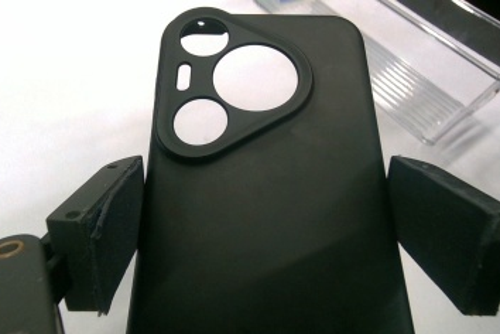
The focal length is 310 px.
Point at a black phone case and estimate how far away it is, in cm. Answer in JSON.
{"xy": [269, 263], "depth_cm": 8.3}
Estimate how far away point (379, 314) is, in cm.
7.8
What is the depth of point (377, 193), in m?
0.089
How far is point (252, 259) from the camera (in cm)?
8.3
